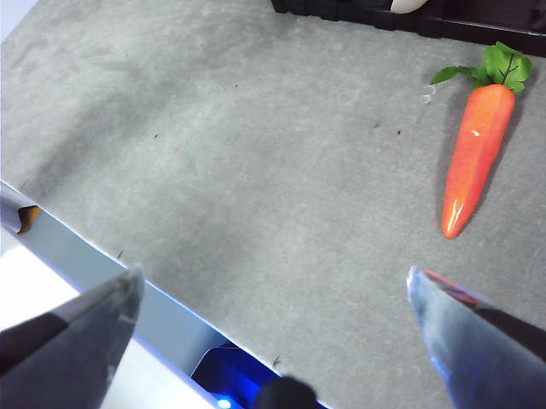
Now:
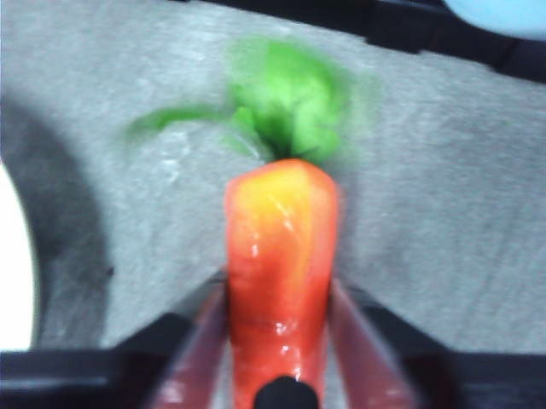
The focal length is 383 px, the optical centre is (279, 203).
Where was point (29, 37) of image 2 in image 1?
[369, 51]
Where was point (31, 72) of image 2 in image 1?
[370, 64]
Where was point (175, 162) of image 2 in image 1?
[429, 95]
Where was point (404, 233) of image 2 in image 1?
[533, 124]
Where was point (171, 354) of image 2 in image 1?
on the gripper
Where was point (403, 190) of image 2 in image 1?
[534, 108]
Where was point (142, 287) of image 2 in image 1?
[411, 137]
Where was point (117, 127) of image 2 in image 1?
[405, 83]
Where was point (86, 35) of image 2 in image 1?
[394, 50]
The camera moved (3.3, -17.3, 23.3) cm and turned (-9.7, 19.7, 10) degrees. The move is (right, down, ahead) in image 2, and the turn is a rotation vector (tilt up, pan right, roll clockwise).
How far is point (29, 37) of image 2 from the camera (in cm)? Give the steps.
Match in image 1: (369, 51)
Lens distortion: small
Without the rotation = (369, 51) rotated by (9.7, -19.7, -10) degrees = (202, -31)
Parallax in x = 202 - 29 = 173 px
Pixels from centre = 202 - 279 = -77 px
Depth = (focal length × move right - pixels from centre × move ahead) / parallax = (383 × 3.3 - (-77) × 23.3) / 173 = (1263.9 - (-1794.1)) / 173 = 3058 / 173 = 17.7 cm
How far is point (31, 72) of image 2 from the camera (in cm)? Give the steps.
Match in image 1: (370, 64)
Lens distortion: small
Without the rotation = (370, 64) rotated by (9.7, -19.7, -10) degrees = (205, -16)
Parallax in x = 205 - 31 = 174 px
Pixels from centre = 205 - 279 = -74 px
Depth = (focal length × move right - pixels from centre × move ahead) / parallax = (383 × 3.3 - (-74) × 23.3) / 174 = (1263.9 - (-1724.2)) / 174 = 2988.1 / 174 = 17.2 cm
